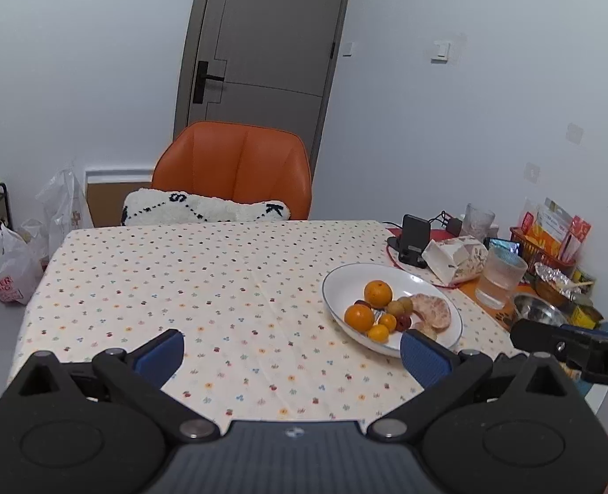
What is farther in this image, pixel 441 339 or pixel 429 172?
pixel 429 172

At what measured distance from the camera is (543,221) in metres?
0.795

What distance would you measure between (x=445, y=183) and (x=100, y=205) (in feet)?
5.510

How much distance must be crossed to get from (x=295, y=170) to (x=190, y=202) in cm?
31.2

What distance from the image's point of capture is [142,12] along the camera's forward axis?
1.221 m

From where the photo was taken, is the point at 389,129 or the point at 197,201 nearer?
the point at 197,201

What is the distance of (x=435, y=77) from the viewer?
45.95 inches

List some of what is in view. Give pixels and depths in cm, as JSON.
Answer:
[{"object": "cream flower-dotted cloth", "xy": [191, 286], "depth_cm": 45.4}, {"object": "table", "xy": [164, 277], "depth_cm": 45.8}, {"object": "black lever handle", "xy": [200, 82], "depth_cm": 154.3}, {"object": "orange padded leather chair", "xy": [235, 171], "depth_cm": 98.6}]

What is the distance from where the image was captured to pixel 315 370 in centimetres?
35.7

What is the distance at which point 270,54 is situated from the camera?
1.629m

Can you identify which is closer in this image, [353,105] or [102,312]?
[102,312]

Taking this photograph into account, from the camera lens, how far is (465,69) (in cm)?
102.7

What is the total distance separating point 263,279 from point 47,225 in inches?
58.43

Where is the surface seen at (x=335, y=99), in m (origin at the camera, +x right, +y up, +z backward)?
(0.192, 0.891, -1.847)

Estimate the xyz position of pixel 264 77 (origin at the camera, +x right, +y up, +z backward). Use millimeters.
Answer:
(-218, 962, -1683)

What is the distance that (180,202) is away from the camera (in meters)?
0.862

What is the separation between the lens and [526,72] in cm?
79.9

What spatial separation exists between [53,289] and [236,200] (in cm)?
68.4
